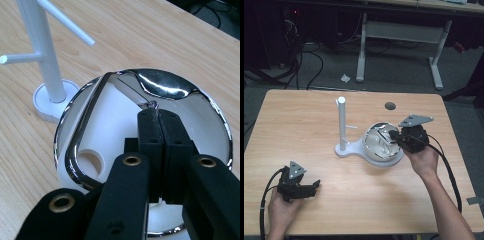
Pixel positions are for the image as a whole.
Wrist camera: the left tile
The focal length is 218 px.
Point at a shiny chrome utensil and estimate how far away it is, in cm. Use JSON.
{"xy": [162, 85], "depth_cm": 15.2}
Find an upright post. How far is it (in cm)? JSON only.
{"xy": [45, 55], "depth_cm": 20.5}
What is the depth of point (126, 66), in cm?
32.8
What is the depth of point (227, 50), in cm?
37.3
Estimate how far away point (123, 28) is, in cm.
37.7
